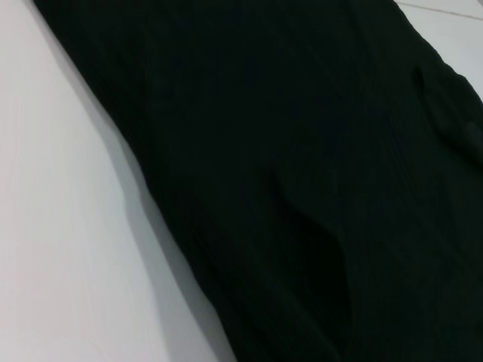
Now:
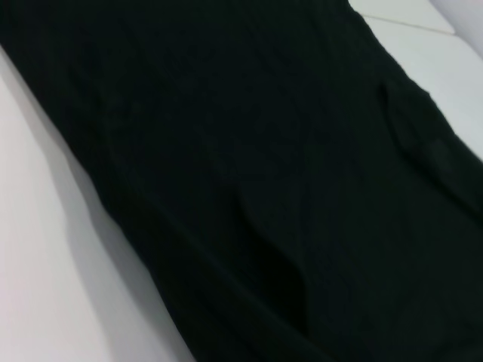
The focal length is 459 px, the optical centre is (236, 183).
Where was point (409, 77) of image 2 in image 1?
[445, 62]
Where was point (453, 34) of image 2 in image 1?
out of view
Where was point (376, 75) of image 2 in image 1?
[412, 60]
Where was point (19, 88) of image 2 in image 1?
[72, 75]
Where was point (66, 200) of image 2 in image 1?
[119, 177]
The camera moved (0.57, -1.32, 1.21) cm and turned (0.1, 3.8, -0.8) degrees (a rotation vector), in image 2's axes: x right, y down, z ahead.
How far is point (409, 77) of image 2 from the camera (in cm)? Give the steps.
In image 1: (445, 62)
Lens distortion: small
With the camera's turn undone = (445, 62) rotated by (-0.1, -3.8, 0.8) degrees = (411, 69)
Disparity in y = 69 - 77 = -8 px, too small to triangulate
Estimated depth ≈ 57.8 cm
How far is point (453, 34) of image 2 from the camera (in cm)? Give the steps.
In image 1: out of view, so can't triangulate
Estimated depth ≈ 85.7 cm
